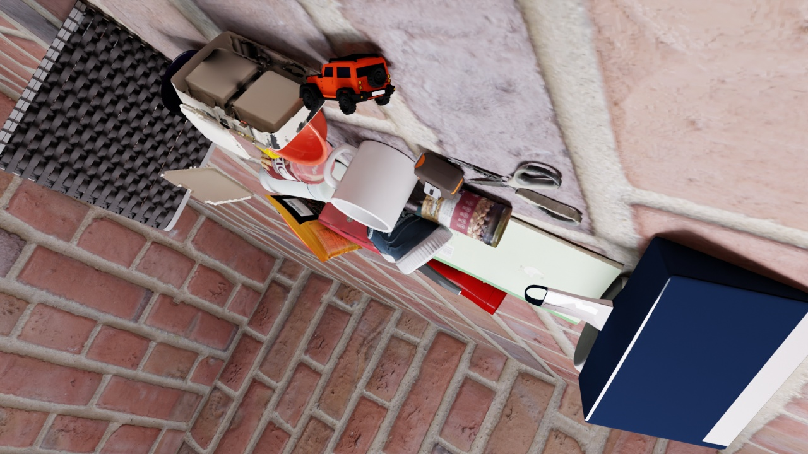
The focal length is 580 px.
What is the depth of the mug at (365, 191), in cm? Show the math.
Edges: (326, 162), (407, 202)
True size parallel to the image plane ≈ 11.9 cm
Size in the image = √((407 − 326)² + (202 − 162)²) = 90 px
Distance = focal length × true size ÷ size in the image = 580 × 11.9 ÷ 90 = 76.7 cm
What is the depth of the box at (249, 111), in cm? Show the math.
Edges: (206, 44), (251, 195)
True size parallel to the image plane ≈ 17.0 cm
Size in the image = √((251 − 206)² + (195 − 44)²) = 158 px
Distance = focal length × true size ÷ size in the image = 580 × 17.0 ÷ 158 = 62.4 cm
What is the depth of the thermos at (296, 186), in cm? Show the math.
Edges: (258, 178), (345, 171)
True size parallel to the image plane ≈ 15.3 cm
Size in the image = √((345 − 258)² + (178 − 171)²) = 87 px
Distance = focal length × true size ÷ size in the image = 580 × 15.3 ÷ 87 = 102.0 cm
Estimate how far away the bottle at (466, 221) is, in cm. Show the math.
Edges: (426, 195), (505, 228)
True size parallel to the image plane ≈ 11.2 cm
Size in the image = √((505 − 426)² + (228 − 195)²) = 86 px
Distance = focal length × true size ÷ size in the image = 580 × 11.2 ÷ 86 = 75.5 cm
